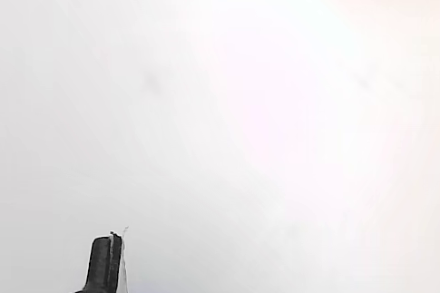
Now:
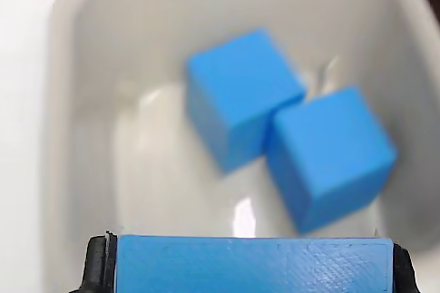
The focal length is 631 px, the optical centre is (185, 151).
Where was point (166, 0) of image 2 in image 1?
out of view
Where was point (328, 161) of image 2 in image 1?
out of view
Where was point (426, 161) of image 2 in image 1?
out of view
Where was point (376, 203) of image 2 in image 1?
out of view
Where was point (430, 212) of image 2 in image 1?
out of view
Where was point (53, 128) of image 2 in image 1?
out of view
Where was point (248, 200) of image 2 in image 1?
out of view
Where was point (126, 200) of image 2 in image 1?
out of view
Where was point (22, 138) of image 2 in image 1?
out of view
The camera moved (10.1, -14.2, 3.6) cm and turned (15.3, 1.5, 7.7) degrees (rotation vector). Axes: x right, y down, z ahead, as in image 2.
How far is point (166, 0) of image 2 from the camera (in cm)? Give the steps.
In image 1: out of view, so can't triangulate
Estimated depth ≈ 31.5 cm
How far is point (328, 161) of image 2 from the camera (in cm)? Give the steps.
In image 1: out of view, so can't triangulate
Estimated depth ≈ 29.3 cm
